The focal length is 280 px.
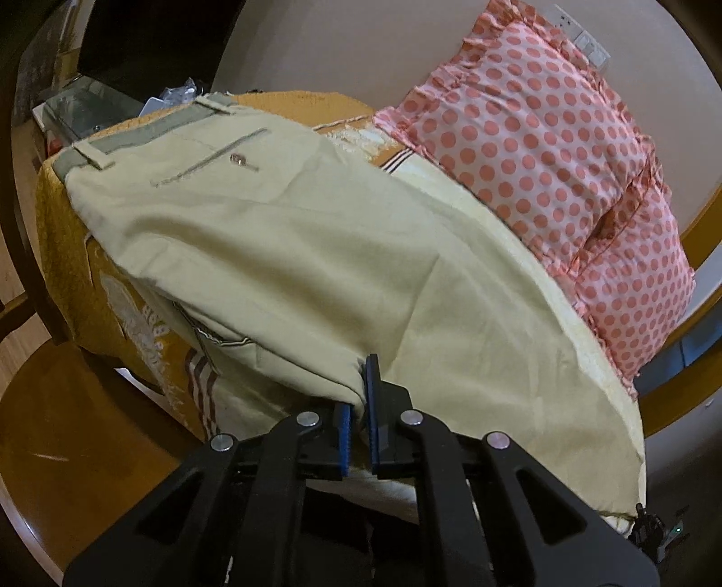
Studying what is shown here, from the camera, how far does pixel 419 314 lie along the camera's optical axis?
6.32 inches

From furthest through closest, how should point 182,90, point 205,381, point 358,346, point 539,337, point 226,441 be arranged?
1. point 182,90
2. point 539,337
3. point 358,346
4. point 205,381
5. point 226,441

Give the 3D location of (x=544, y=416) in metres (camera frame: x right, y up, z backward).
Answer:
(0.165, -0.109, -0.191)

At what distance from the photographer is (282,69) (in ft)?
1.68

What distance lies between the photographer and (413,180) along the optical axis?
327mm

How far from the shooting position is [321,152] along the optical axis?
22.1 centimetres

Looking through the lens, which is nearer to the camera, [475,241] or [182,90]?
[475,241]

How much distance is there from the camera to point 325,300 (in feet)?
0.40

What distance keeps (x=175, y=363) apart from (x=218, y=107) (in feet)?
0.76

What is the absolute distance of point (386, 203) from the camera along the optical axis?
210mm

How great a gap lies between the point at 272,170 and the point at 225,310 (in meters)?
0.12

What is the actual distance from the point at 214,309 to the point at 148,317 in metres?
0.04

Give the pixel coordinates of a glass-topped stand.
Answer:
(82, 108)

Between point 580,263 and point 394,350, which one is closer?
point 394,350

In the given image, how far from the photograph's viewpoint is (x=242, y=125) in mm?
190

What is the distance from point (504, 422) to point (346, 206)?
19.0 centimetres

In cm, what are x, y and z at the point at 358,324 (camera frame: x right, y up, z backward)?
(-0.1, -1.4, -12.8)

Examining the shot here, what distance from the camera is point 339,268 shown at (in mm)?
136

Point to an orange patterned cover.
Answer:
(82, 262)
